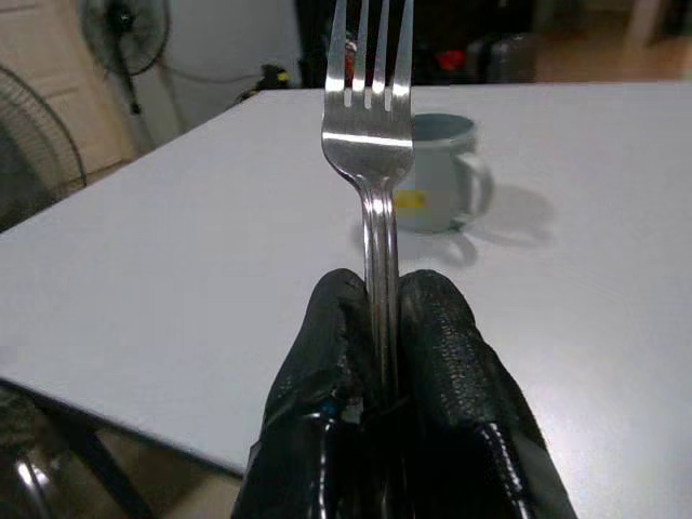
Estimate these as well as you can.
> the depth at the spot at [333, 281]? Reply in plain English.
Maybe 3.3in.
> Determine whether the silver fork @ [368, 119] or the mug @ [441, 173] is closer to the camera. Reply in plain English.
Should be the silver fork.
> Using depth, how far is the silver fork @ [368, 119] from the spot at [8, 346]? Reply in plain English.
About 12.1in, straight-line.
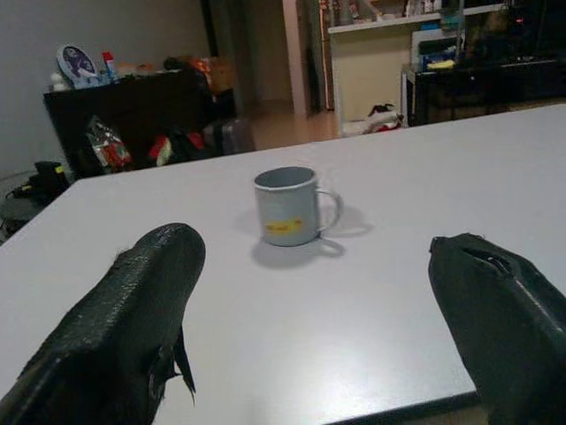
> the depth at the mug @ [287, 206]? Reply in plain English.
Maybe 15.3in.
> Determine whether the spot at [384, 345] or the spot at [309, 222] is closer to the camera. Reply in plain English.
Should be the spot at [384, 345].
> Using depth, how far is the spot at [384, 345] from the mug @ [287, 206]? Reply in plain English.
About 6.8in, straight-line.
